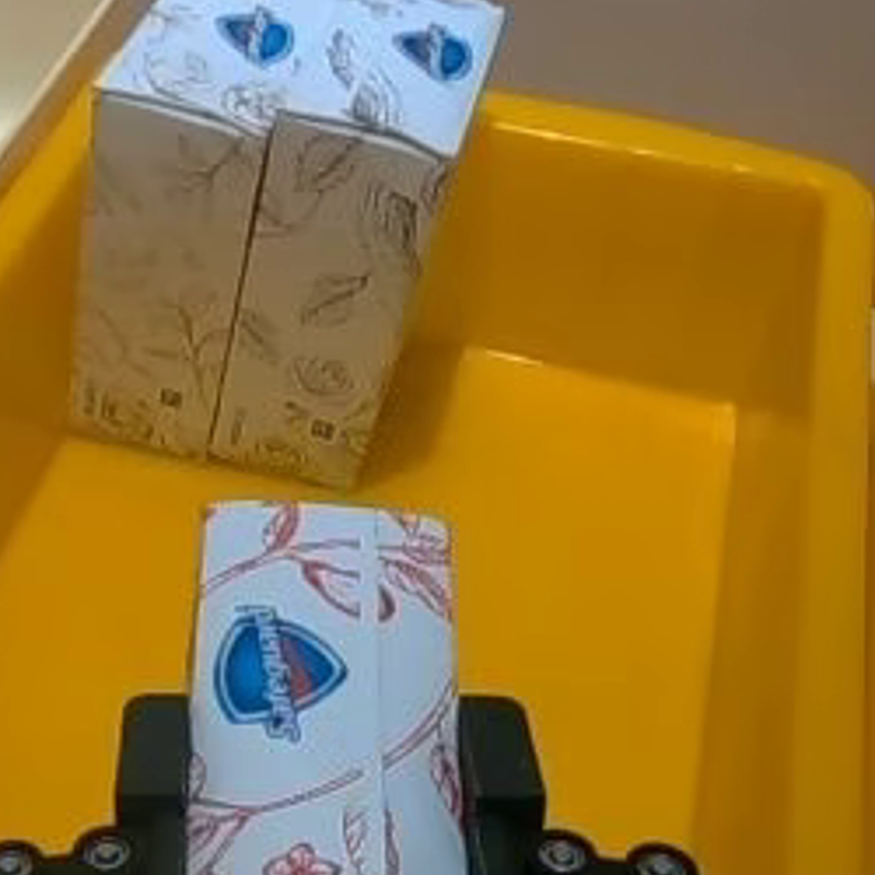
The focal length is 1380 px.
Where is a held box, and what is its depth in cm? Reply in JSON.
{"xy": [316, 631], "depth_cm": 17.0}
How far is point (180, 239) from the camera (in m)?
0.282
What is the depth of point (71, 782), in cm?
27.8
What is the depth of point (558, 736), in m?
0.286
